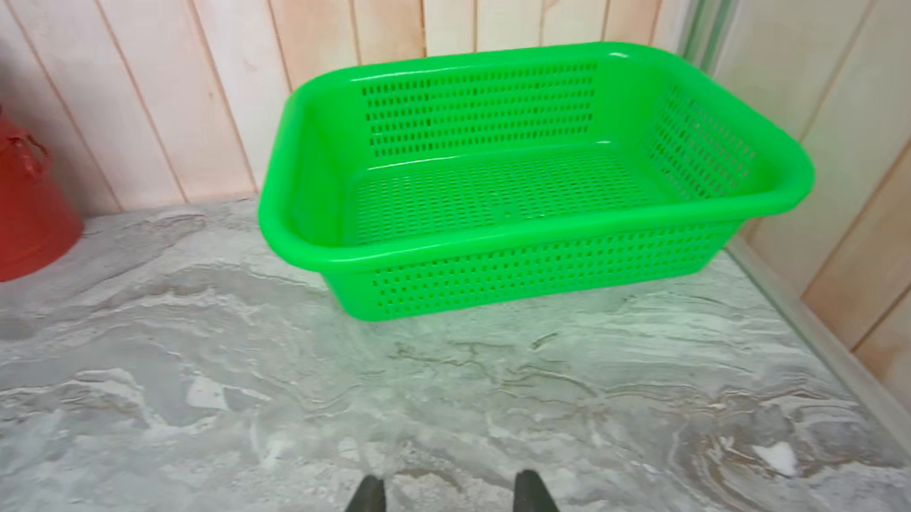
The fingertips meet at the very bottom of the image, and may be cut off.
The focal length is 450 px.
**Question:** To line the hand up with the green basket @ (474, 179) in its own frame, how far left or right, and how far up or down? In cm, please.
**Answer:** 3.5 to the right, 6.5 down

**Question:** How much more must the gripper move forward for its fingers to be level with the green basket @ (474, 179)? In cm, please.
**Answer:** 37.7

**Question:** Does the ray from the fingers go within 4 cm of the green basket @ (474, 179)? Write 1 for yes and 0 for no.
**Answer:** 0

